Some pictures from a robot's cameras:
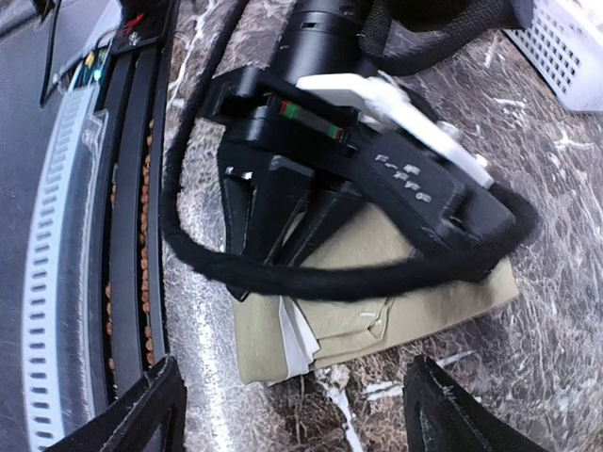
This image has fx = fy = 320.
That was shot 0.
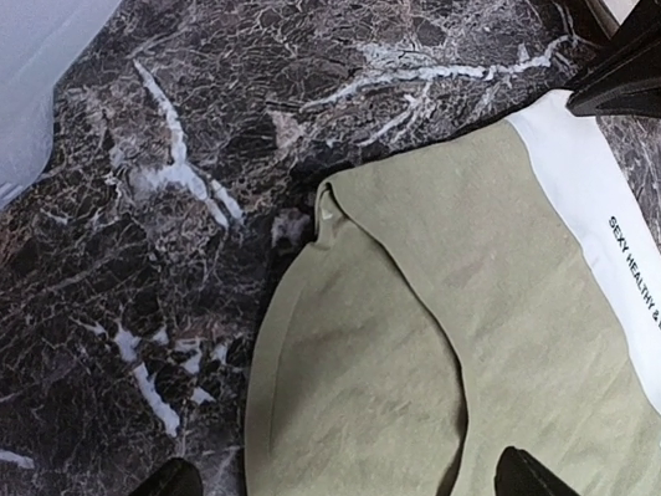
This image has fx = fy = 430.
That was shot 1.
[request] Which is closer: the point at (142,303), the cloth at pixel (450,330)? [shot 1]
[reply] the point at (142,303)
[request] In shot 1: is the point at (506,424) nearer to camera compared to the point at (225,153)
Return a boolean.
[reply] false
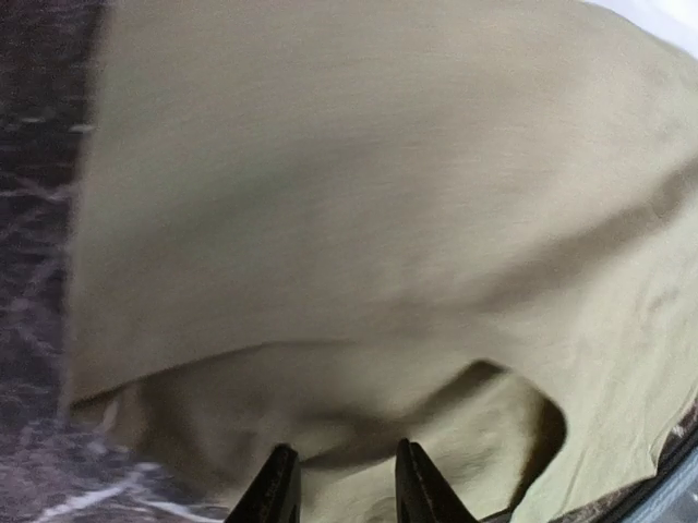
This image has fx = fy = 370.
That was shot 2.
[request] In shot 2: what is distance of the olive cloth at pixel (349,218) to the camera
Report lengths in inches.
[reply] ~3.2 inches
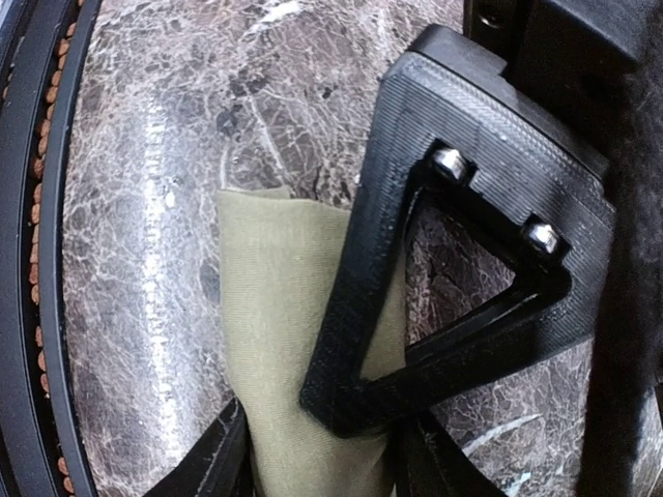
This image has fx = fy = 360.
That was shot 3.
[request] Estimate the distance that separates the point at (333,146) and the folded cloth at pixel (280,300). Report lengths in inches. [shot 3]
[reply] ~2.4 inches
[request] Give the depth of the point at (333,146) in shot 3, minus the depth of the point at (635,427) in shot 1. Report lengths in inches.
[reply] -2.9 inches
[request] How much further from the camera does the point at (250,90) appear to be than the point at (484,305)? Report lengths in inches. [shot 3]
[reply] ~1.2 inches
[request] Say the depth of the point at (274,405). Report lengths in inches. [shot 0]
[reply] ~6.3 inches
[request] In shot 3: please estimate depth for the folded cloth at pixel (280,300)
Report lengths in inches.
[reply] ~3.4 inches
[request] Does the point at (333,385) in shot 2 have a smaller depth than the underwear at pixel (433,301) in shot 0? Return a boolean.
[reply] true
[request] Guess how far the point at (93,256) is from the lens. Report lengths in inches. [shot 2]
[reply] ~2.9 inches
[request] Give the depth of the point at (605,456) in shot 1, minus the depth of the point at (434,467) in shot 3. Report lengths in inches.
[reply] 4.6 inches
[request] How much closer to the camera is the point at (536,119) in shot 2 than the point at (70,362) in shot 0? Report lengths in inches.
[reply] 3.2 inches
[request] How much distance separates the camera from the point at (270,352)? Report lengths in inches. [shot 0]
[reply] ~5.9 inches
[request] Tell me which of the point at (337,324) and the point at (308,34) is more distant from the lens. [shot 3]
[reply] the point at (308,34)
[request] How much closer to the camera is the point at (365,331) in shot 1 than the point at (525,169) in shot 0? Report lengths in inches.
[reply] 2.6 inches
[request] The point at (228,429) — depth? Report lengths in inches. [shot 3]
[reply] ~3.2 inches
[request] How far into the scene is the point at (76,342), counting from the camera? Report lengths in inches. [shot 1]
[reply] ~4.7 inches
